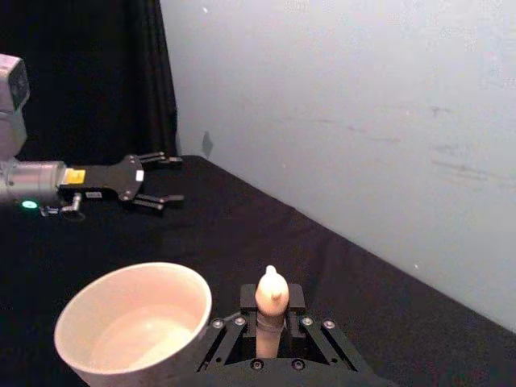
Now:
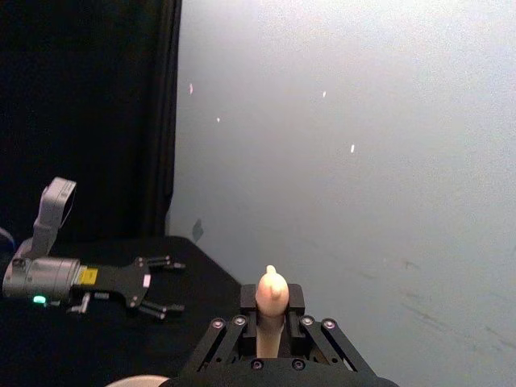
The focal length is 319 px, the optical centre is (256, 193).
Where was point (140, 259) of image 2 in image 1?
[131, 156]
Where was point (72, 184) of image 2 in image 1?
[17, 58]
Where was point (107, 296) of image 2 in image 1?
[100, 194]
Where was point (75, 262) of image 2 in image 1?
[57, 164]
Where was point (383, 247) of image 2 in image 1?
[405, 100]
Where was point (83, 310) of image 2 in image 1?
[74, 209]
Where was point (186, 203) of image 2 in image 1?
[192, 118]
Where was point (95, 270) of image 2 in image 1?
[82, 170]
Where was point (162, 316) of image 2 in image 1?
[160, 207]
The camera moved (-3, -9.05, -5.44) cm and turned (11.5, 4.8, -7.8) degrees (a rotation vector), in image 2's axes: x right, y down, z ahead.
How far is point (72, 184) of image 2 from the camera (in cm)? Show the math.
Same point in image 1: (17, 58)
Lens distortion: small
Corrected for the turn = (17, 58) rotated by (-11.5, -4.8, 7.8) degrees = (9, 90)
Shift in y = 90 − 184 = -94 px
Pixels from centre = 90 − 193 = -103 px
Depth = (focal length × move down − pixels from centre × move ahead) ÷ shift = (319 × (-9.05) − (-103) × (-5.44)) ÷ (-94) = (-2886.95 − 560.32) ÷ (-94) = -3447.27 ÷ (-94) = 36.7 cm
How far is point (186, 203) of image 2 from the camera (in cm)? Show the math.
Same point in image 1: (192, 118)
Lens distortion: small
Corrected for the turn = (192, 118) rotated by (-11.5, -4.8, 7.8) degrees = (172, 173)
Shift in y = 173 − 203 = -30 px
Pixels from centre = 173 − 193 = -20 px
Depth = (focal length × move down − pixels from centre × move ahead) ÷ shift = (319 × (-9.05) − (-20) × (-5.44)) ÷ (-30) = (-2886.95 − 108.8) ÷ (-30) = -2995.75 ÷ (-30) = 99.9 cm
